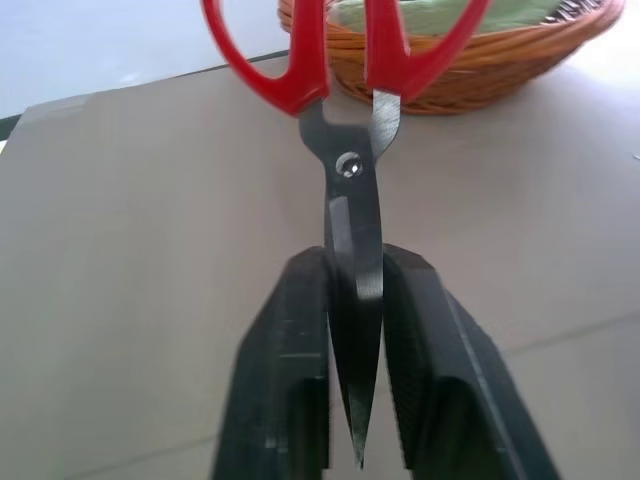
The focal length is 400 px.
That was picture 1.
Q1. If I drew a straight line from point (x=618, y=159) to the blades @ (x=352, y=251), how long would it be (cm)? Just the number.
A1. 28.9

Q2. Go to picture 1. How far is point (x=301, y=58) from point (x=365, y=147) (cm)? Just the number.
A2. 3.4

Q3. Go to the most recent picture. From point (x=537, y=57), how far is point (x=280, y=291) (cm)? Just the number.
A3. 28.4

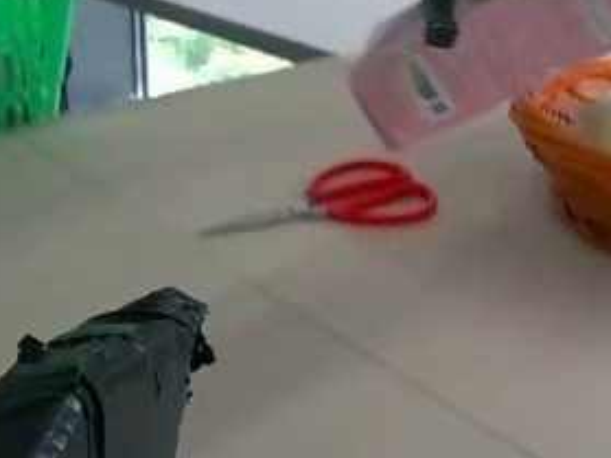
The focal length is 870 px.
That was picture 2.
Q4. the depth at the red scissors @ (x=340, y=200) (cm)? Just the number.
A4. 55.7

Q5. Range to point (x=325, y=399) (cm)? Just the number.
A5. 38.0

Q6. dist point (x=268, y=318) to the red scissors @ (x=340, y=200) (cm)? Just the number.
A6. 14.2

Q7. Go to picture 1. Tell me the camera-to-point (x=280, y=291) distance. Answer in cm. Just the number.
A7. 7.3

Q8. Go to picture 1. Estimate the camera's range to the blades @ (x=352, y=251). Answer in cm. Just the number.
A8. 8.4

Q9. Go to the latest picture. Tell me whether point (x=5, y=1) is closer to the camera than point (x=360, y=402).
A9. no

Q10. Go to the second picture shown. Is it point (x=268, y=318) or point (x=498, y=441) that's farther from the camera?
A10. point (x=268, y=318)

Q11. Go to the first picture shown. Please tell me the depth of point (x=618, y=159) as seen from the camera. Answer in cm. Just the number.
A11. 27.7

